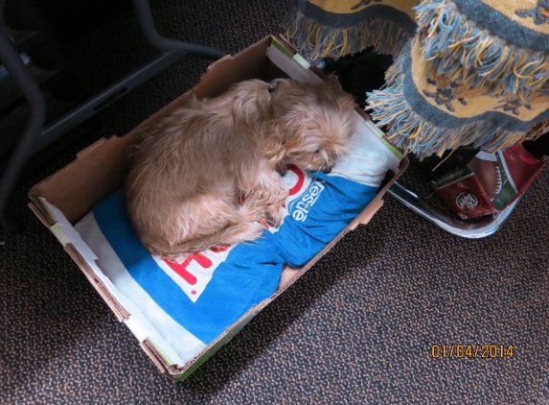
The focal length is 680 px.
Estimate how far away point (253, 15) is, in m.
1.20
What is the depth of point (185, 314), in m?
0.95
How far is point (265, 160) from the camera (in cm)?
96.9
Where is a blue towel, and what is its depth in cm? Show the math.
Pixel: (246, 263)
Endpoints: (128, 297), (384, 174)
Span in pixels = sqrt((384 - 128)^2 + (297 - 174)^2) = 284 px
Actual span ≈ 41.0 cm
Depth = focal length * actual span / span in pixels = 680 * 41.0 / 284 = 98.2 cm
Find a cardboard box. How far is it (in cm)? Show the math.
Pixel: (112, 172)
Endpoints: (80, 267), (319, 77)
Span in pixels = sqrt((319 - 80)^2 + (267 - 77)^2) = 305 px
Actual span ≈ 42.3 cm
Depth = focal length * actual span / span in pixels = 680 * 42.3 / 305 = 94.3 cm
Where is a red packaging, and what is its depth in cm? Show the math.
Pixel: (488, 181)
Endpoints: (442, 200), (545, 158)
Span in pixels = sqrt((545 - 442)^2 + (200 - 158)^2) = 111 px
Actual span ≈ 16.7 cm
Depth = focal length * actual span / span in pixels = 680 * 16.7 / 111 = 102.3 cm
